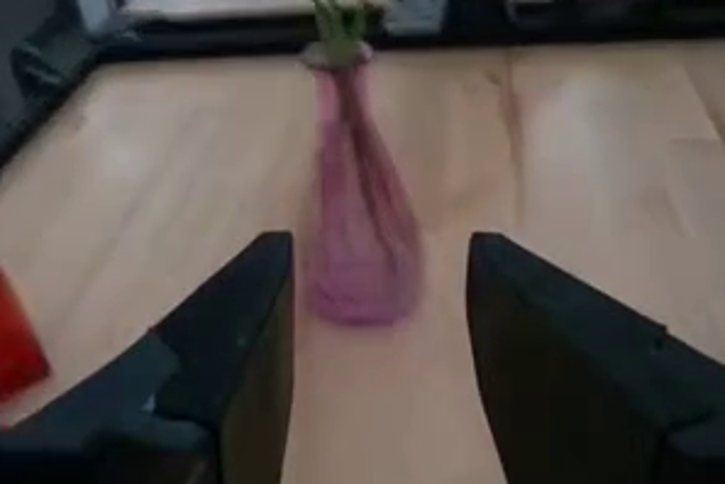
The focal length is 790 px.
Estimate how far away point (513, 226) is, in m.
0.48
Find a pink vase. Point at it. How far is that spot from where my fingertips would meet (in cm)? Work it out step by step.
Where the fingertips would meet: pixel (393, 275), depth ≈ 11.0 cm
Pink vase: pixel (362, 213), depth ≈ 40.2 cm
Forward = object depth - fingertip depth = 40.2 - 11.0 = 29.2 cm
Right of the fingertips ≈ 1.1 cm
Down from the fingertips ≈ 2.0 cm
Total distance = √(forward² + right² + down²) = √(29.2² + 1.1² + 2.0²) = 29.3 cm
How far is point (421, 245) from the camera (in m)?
0.43
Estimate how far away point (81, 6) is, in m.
2.66
